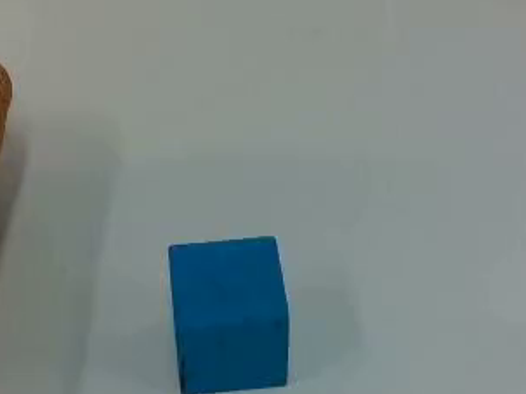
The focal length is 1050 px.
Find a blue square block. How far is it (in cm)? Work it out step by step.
Position in the image: (228, 283)
Edge pixels: (224, 242), (237, 389)
Apparent span = sqrt((237 - 224)^2 + (389 - 242)^2) = 148 px
True span: about 6.7 cm
Distance = focal length * true span / apparent span = 1050 * 6.7 / 148 = 47.5 cm
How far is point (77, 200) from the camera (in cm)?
57.0
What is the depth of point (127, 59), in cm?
64.9
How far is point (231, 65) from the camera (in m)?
0.64
